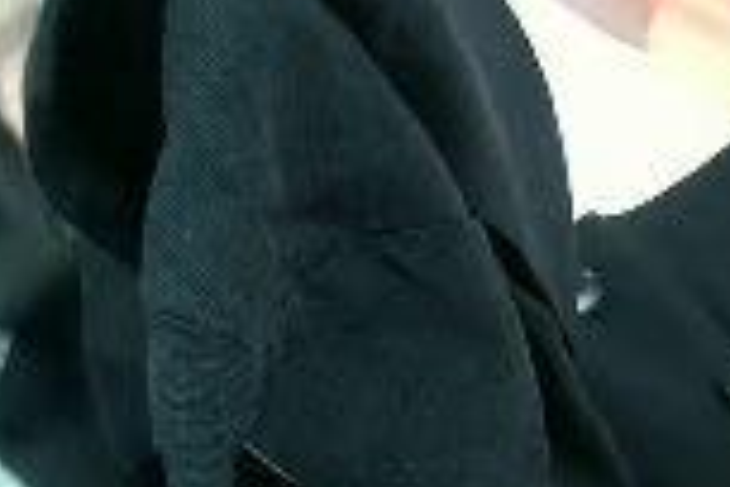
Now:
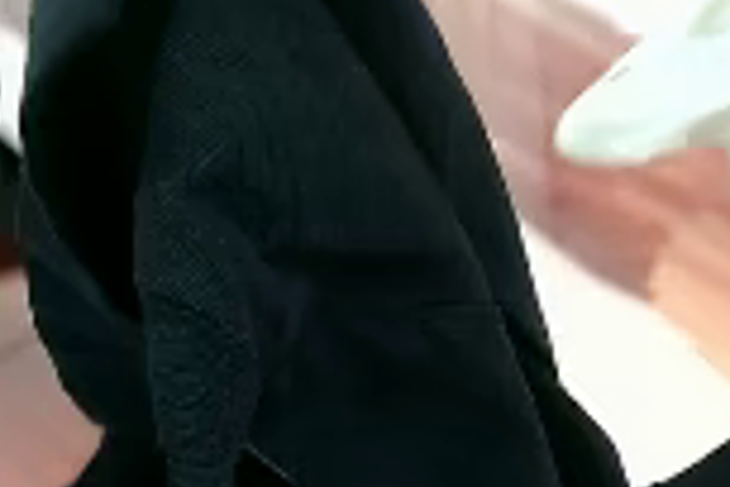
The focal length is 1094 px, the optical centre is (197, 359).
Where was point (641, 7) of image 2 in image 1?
out of view
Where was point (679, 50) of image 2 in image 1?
out of view
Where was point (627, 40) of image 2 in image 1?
out of view
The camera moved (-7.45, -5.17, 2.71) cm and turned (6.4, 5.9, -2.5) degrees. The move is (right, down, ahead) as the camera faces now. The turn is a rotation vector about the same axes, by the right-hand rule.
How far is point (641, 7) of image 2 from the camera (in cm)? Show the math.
In image 1: out of view, so can't triangulate
Depth by eye ≈ 67.8 cm
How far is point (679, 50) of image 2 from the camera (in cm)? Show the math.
In image 1: out of view, so can't triangulate
Depth by eye ≈ 63.7 cm
